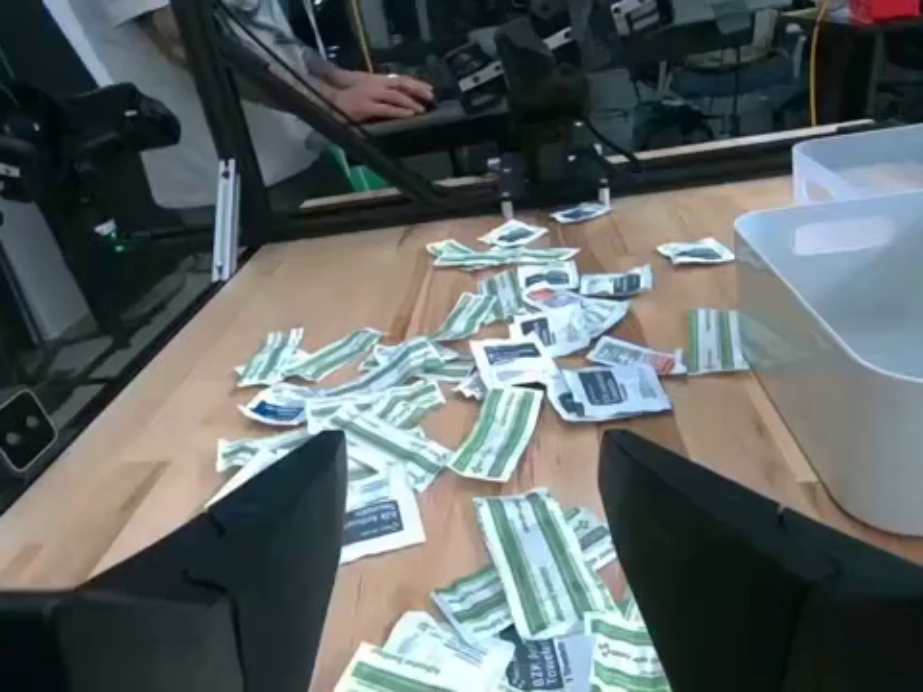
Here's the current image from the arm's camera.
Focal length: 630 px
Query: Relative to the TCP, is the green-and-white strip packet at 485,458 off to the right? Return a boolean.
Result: true
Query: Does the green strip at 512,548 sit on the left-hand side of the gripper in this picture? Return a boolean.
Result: false
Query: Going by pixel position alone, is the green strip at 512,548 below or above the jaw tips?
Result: Below.
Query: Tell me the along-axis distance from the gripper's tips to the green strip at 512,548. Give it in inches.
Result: About 5.3 inches.
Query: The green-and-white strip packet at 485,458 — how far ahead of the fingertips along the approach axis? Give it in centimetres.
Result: 19.9 centimetres.
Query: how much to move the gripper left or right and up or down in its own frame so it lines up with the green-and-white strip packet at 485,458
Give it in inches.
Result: Right by 1.0 inches, down by 4.6 inches.
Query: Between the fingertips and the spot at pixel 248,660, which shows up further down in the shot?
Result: The spot at pixel 248,660.
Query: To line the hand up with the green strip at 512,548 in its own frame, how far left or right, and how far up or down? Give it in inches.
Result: Right by 1.2 inches, down by 5.0 inches.
